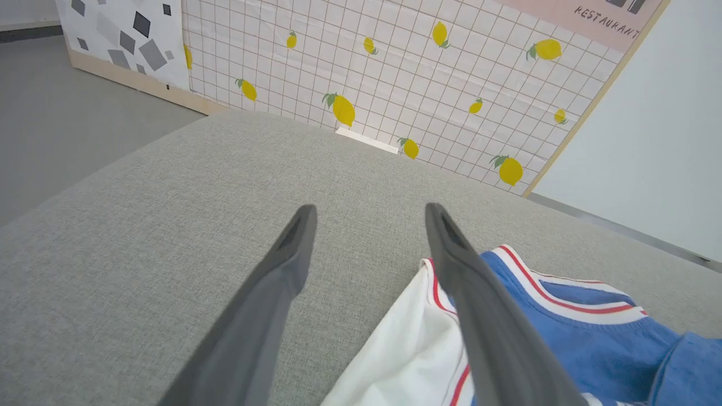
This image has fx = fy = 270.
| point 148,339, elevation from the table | 0.00 metres |
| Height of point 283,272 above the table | 0.12 metres |
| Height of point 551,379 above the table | 0.14 metres |
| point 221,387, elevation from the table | 0.12 metres |
